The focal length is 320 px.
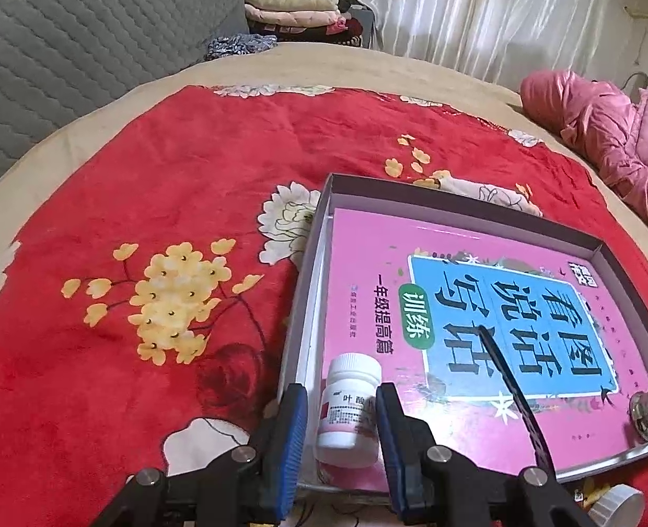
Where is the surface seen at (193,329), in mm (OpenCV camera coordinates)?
(-77, 37, 176)

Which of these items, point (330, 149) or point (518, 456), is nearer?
point (518, 456)

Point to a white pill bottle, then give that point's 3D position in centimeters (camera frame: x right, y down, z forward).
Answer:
(350, 423), at (0.9, 5.3, 9.7)

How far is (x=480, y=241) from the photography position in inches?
10.22

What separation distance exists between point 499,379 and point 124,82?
938 millimetres

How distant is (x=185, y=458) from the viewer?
0.371 ft

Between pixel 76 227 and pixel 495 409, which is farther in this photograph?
pixel 76 227

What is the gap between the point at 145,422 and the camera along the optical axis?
4.84 inches

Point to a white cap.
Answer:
[617, 507]

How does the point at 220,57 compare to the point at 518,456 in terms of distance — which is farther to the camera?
the point at 220,57

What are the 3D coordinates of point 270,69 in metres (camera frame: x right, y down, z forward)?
(-0.145, -0.520, 0.733)

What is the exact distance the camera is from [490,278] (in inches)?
8.80

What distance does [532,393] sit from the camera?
151 mm

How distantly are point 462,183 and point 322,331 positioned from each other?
231 mm

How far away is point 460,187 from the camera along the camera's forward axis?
0.993 ft

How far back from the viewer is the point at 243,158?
1.037 ft

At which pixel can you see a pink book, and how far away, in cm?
(452, 311), 19.6 cm

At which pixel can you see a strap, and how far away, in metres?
(515, 394), 0.151 metres

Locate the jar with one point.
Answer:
(643, 413)

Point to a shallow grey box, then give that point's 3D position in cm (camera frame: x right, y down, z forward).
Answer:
[309, 279], at (-0.8, 0.9, 18.2)

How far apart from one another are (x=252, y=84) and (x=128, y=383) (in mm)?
600

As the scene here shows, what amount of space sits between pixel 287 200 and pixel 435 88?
0.805m

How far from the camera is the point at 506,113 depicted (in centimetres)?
78.8
